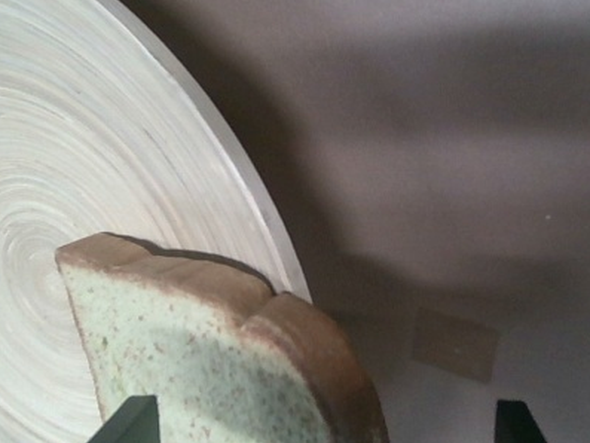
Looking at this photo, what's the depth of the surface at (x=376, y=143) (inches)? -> 7.4in.
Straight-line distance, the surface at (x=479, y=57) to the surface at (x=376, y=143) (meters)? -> 0.043m.
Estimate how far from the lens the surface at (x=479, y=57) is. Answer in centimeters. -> 16.1cm.
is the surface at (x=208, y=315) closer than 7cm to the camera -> Nope.
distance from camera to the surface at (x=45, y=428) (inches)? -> 12.2in.
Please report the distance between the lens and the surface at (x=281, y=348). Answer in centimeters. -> 15.3cm.
